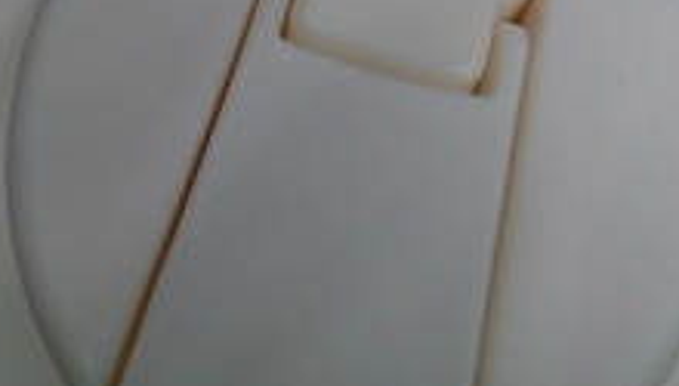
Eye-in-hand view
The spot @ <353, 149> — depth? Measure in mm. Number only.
56
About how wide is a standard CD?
About 12 centimetres
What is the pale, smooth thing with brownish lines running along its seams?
A rounded white plastic-looking surface, possibly a lid
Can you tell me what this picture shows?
It shows a blurry close-up of a smooth, pale surface with a long panel set into it and brownish lines along the seams.
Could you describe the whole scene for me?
A pale, greyish-white surface with a curved outer edge fills nearly the whole view. A long panel runs down the middle, bordered by brownish seams, with a smaller raised piece with rounded corners at the top. The image is soft and dim, and nothing else can be clearly made out.
